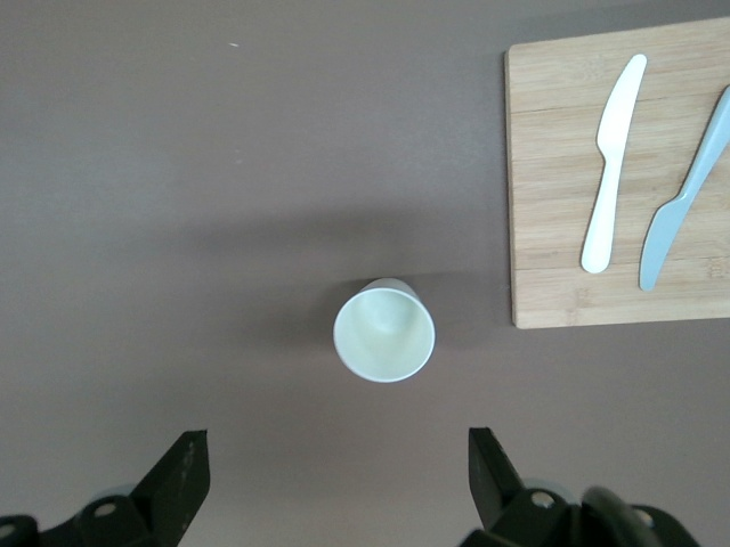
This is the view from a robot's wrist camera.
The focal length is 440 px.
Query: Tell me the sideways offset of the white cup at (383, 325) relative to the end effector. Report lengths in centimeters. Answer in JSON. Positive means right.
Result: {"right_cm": 3}
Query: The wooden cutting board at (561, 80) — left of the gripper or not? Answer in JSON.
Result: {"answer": false}
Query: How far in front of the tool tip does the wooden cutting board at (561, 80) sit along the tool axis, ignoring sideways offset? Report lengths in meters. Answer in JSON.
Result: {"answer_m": 0.21}
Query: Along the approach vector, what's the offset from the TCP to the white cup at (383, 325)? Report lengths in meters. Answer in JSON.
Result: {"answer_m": 0.25}
